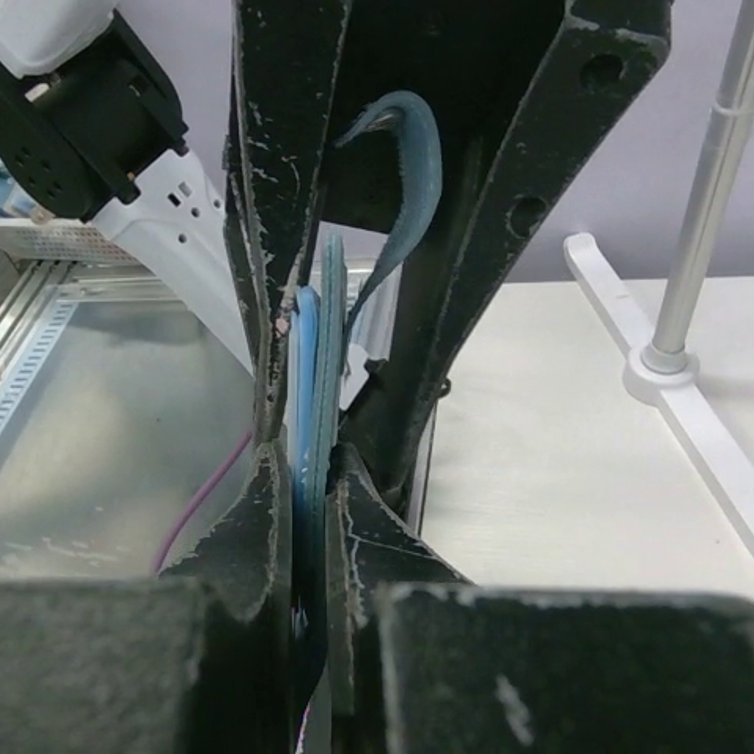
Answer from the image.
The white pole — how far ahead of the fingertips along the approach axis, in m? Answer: 0.29 metres
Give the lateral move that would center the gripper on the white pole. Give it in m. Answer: right by 0.24 metres
